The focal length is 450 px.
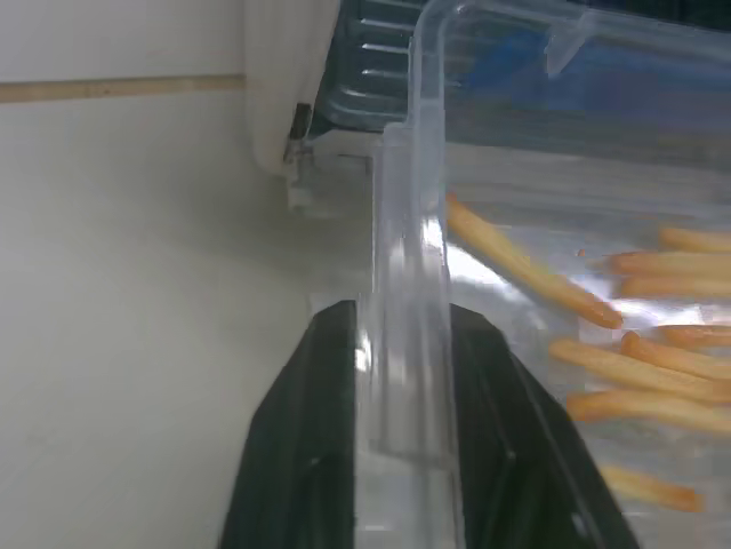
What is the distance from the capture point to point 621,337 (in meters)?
0.145

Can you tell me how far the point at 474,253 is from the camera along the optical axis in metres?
0.140

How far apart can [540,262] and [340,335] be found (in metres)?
0.094

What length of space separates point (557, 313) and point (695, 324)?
49mm

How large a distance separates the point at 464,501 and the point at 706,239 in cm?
14.1

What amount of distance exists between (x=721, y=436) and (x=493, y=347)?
0.378 feet

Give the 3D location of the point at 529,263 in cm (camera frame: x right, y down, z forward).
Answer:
(5.2, -0.4, 14.3)

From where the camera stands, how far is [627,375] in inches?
5.30

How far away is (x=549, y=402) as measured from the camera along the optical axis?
6.7 cm

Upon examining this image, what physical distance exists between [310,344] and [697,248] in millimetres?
148

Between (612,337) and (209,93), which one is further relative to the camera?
(209,93)

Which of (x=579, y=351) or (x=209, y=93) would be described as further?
(x=209, y=93)

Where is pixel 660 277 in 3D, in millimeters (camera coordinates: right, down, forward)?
(99, 0, 150)

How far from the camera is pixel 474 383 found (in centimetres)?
7.1

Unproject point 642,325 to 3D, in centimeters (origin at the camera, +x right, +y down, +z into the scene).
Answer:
(9.2, 1.6, 14.7)

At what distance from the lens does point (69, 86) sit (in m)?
0.196

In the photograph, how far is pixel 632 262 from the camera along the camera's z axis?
0.151 meters

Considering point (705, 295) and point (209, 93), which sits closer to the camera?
point (705, 295)

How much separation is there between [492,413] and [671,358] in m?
0.105

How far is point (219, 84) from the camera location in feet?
0.679

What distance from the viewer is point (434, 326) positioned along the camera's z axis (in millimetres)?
84
